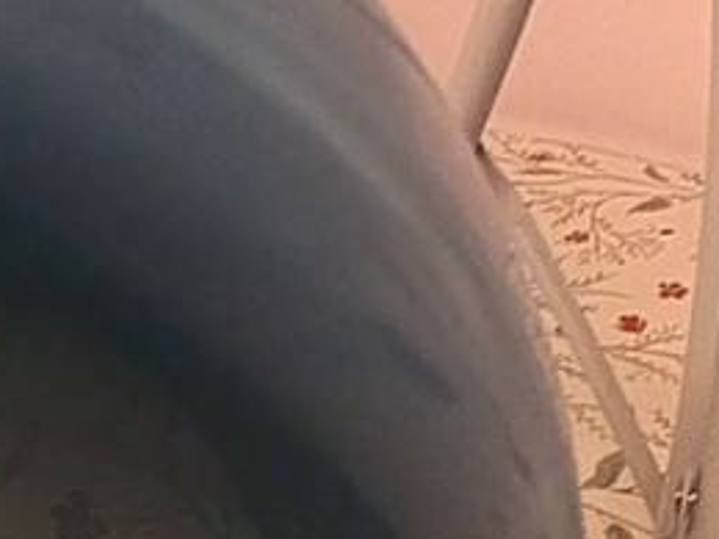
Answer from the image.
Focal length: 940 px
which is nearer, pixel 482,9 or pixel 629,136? Between pixel 482,9 and pixel 629,136, the lens is nearest to pixel 482,9.
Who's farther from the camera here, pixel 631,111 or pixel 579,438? Of pixel 631,111 and pixel 579,438, the one with the larger depth is pixel 631,111.
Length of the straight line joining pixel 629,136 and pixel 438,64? Taking depth into account, pixel 629,136 and pixel 438,64 are 15.5 cm apart.
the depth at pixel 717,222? From the look of it, pixel 717,222 is 20.5 cm from the camera.
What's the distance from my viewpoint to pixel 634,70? In camera coordinates, pixel 634,70 has a depth of 60.7 cm.
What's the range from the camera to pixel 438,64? The depth of pixel 438,64 is 70.0 cm.
